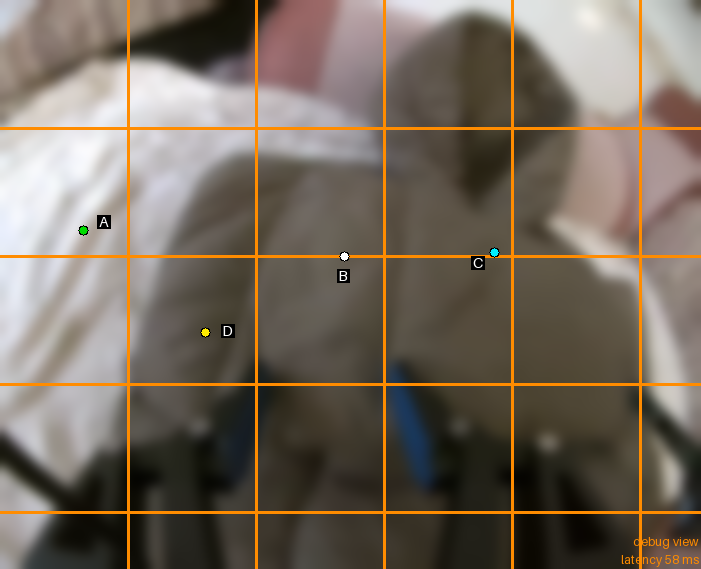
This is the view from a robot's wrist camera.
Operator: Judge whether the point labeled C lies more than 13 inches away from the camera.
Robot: no
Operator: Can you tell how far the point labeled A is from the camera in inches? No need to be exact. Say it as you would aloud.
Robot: seven inches
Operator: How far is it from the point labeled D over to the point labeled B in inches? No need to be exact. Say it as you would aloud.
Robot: three inches
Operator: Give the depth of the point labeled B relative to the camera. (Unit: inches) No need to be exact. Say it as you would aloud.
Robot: six inches
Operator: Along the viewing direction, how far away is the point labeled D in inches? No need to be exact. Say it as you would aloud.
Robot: five inches
